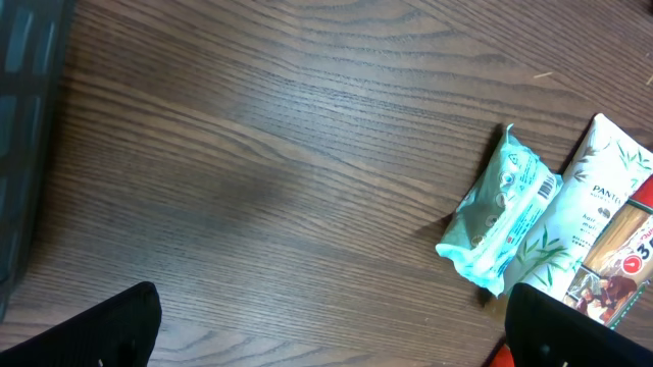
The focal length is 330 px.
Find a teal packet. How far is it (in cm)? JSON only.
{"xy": [515, 189], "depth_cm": 26.1}
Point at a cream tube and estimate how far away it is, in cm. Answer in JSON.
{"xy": [608, 169], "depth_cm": 28.6}
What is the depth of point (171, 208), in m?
0.24
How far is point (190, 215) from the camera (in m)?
0.24
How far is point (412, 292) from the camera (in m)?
0.30
